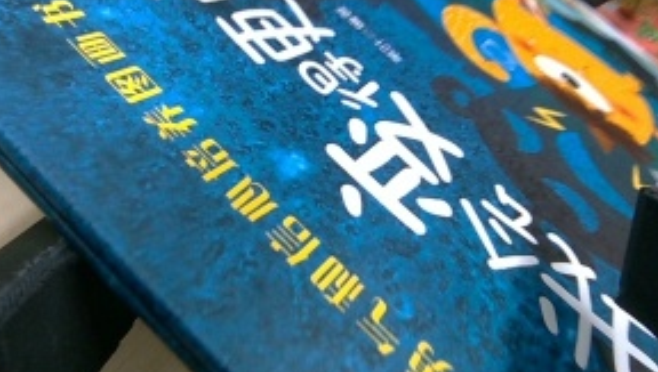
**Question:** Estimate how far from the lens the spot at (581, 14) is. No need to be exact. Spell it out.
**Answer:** twenty-six centimetres

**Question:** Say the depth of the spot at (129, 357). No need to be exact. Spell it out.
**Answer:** sixteen centimetres

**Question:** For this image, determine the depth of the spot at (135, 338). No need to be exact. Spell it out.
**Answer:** sixteen centimetres

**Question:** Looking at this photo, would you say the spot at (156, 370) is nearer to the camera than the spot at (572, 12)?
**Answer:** yes

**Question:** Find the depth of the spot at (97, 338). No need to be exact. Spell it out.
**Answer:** seven centimetres

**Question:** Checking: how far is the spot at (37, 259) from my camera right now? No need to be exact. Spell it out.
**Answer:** six centimetres

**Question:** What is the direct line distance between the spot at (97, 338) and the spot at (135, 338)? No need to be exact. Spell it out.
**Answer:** nine centimetres

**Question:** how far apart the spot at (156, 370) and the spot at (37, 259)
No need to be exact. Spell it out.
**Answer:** eleven centimetres

